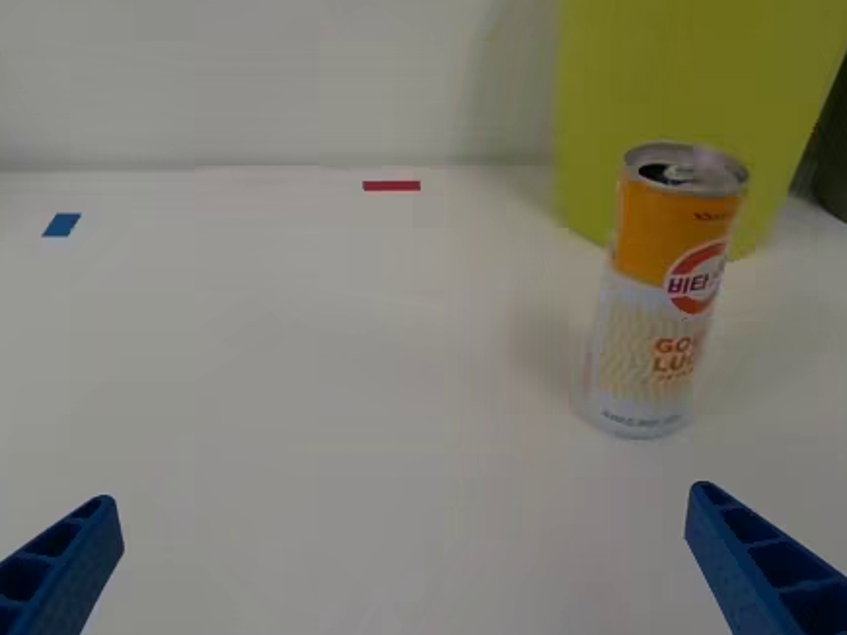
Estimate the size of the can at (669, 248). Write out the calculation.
True size ≈ 13.8 cm
Edge pixels: (633, 435), (690, 145)
Apparent size = √((690 − 633)² + (435 − 145)²) = 296 px
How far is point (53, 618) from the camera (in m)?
0.116
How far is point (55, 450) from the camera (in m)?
0.357
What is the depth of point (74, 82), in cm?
59.6
